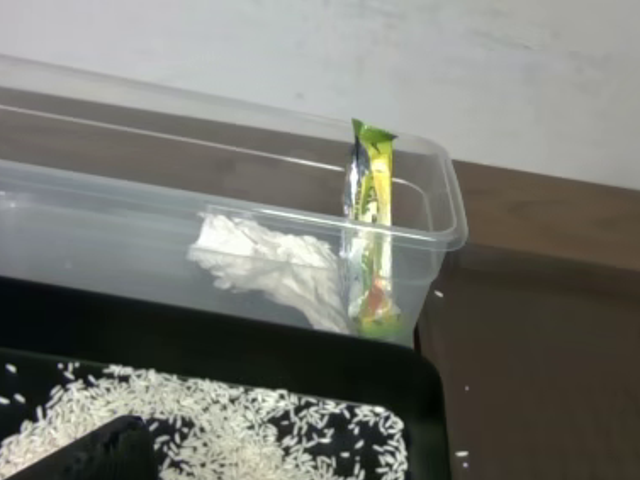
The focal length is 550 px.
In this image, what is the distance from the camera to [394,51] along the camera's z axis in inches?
21.94

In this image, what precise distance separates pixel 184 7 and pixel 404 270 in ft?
1.274

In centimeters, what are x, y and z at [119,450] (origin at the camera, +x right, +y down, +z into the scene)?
(-3.1, 3.3, 9.2)

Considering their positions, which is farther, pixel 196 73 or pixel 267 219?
pixel 196 73

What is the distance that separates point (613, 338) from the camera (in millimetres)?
384

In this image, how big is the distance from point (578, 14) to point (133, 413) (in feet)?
1.754

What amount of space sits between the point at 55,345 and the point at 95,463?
241 mm

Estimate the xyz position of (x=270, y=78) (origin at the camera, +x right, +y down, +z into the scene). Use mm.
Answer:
(-47, -163, 574)

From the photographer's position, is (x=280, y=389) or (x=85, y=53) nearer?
(x=280, y=389)

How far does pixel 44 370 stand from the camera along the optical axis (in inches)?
11.76

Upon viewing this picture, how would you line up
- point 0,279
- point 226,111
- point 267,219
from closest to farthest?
1. point 267,219
2. point 0,279
3. point 226,111

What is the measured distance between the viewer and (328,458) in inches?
10.73

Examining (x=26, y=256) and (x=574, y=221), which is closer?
(x=26, y=256)

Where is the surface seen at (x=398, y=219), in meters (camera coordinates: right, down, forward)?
(0.054, -0.014, 0.372)

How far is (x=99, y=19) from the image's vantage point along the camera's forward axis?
54.7 centimetres

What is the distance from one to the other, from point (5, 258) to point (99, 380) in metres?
0.076

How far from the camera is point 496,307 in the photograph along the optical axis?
0.396 m

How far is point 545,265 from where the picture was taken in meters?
0.444

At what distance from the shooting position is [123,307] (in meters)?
0.291

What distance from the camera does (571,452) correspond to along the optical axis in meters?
0.294

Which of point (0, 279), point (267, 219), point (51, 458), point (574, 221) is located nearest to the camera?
point (51, 458)

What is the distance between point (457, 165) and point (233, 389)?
39.8cm

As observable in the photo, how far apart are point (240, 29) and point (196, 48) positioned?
47mm
